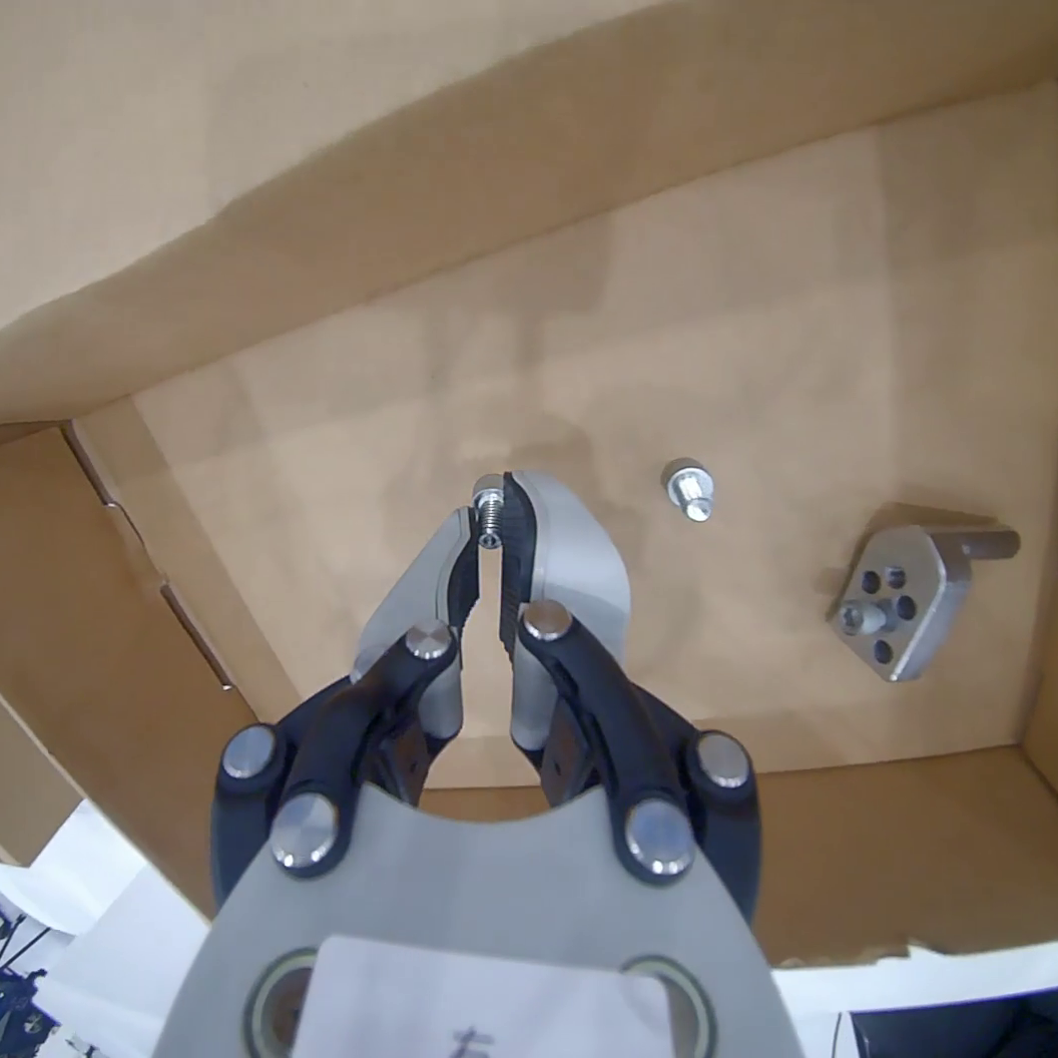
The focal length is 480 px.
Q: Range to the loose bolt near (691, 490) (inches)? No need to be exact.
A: That's 5 inches.
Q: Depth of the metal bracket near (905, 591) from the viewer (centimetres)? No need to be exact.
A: 13 centimetres, roughly.
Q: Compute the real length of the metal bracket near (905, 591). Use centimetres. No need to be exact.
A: My estimate is 4 centimetres.
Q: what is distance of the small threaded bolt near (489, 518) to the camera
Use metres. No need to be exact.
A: It's roughly 0.12 metres from the lens.
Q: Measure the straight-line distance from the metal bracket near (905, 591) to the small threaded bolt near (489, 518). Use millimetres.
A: 113 millimetres
